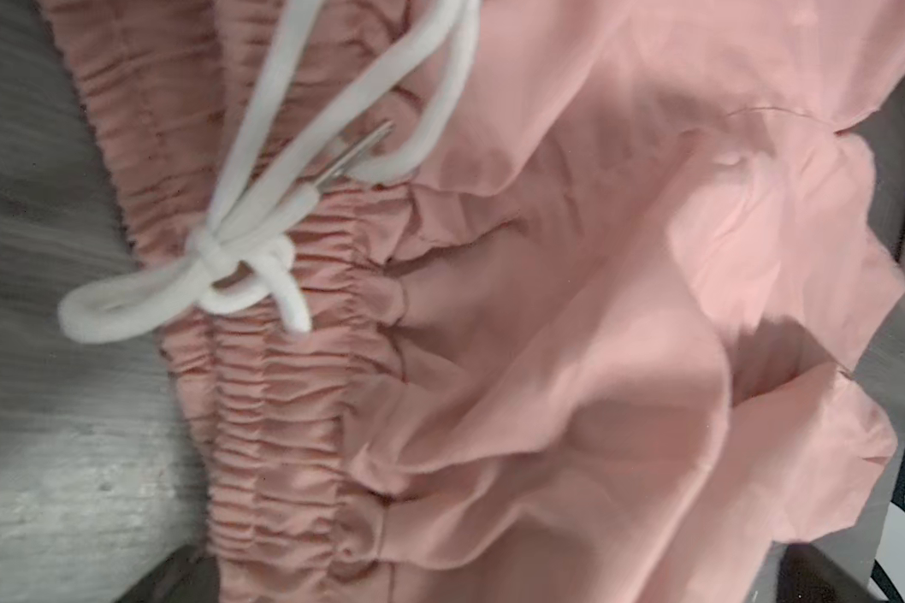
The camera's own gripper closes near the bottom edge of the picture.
**What is the projected distance from the fingertips to the white drawstring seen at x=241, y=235 along the approach direction in centimetres?**
Approx. 3.7 centimeters.

**How far forward must the end effector still travel before its fingertips draw even with the cloth seen at x=515, y=470 in centimetres?**
Approx. 3.7 centimeters.

**Where is the white drawstring left-right relative to the gripper fingers, and how far in centimetres?**
4.4 centimeters to the left.

**Left/right offset of the cloth seen at x=515, y=470 with respect to the end effector in centimetres?**
0.9 centimeters to the right.

